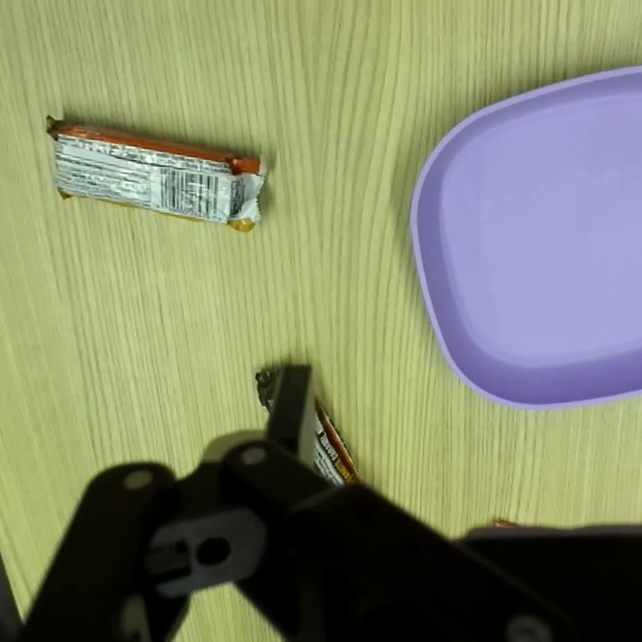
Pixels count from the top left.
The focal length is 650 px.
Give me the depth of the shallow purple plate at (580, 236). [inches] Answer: Its depth is about 15.0 inches.
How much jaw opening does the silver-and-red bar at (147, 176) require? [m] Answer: That'd be about 0.039 meters.
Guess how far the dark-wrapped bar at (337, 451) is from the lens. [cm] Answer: About 43.8 centimeters.
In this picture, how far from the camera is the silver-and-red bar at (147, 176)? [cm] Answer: Approximately 35.7 centimeters.
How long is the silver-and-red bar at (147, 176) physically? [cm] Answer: Best guess, 11.3 centimeters.
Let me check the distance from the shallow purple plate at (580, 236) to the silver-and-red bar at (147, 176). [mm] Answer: They're about 248 millimeters apart.
